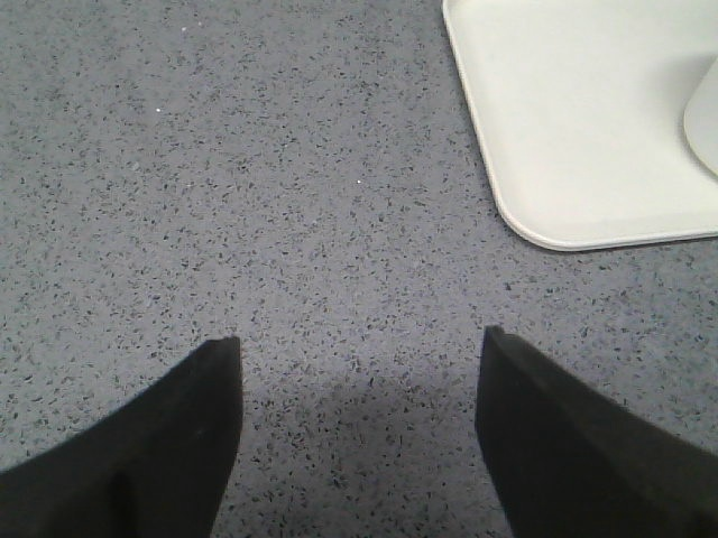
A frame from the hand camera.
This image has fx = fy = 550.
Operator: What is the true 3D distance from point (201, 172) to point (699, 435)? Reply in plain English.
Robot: The straight-line distance between point (201, 172) and point (699, 435) is 0.278 meters.
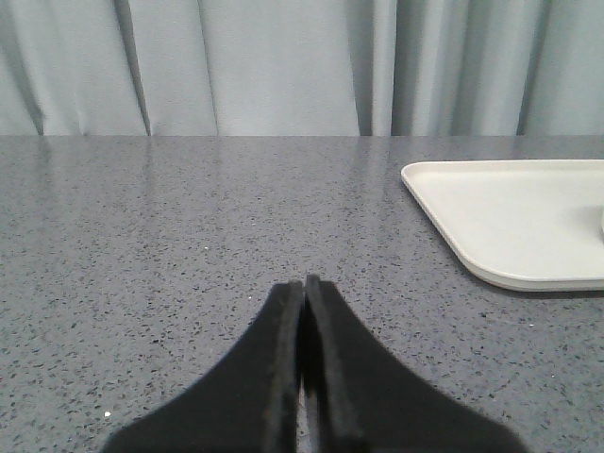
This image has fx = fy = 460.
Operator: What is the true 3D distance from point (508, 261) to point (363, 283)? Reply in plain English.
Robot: The straight-line distance between point (508, 261) and point (363, 283) is 0.102 meters.
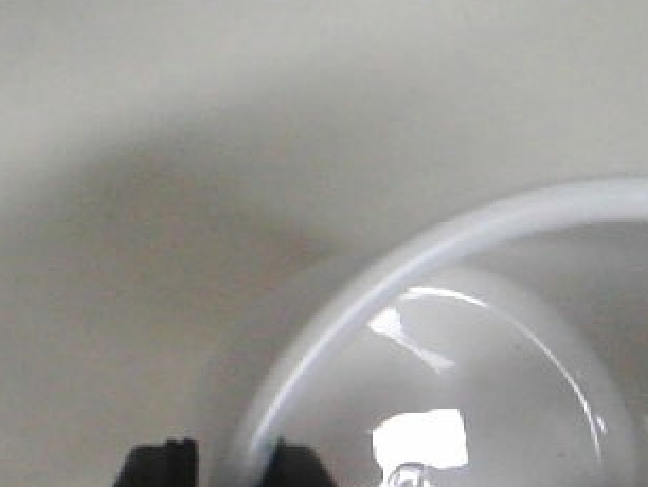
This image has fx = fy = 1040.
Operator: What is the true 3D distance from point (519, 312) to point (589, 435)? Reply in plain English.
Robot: The straight-line distance between point (519, 312) and point (589, 435) is 0.024 meters.
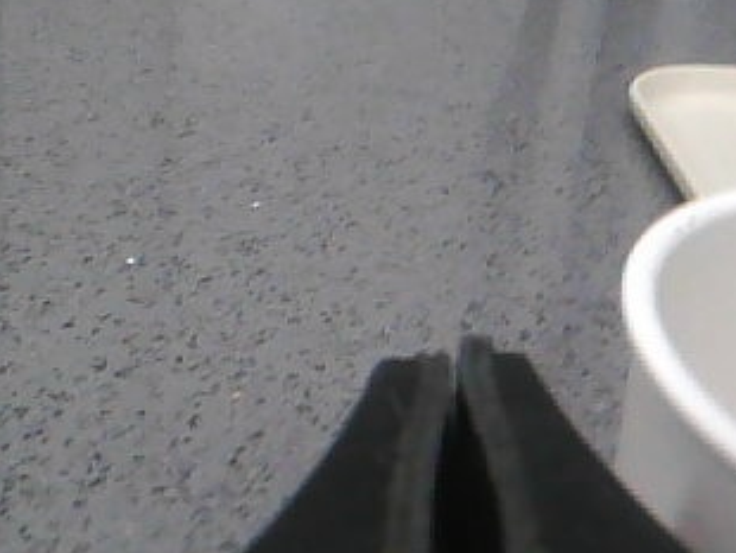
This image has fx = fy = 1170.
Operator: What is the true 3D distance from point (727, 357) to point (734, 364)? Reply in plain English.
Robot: The straight-line distance between point (727, 357) and point (734, 364) is 0.003 meters.
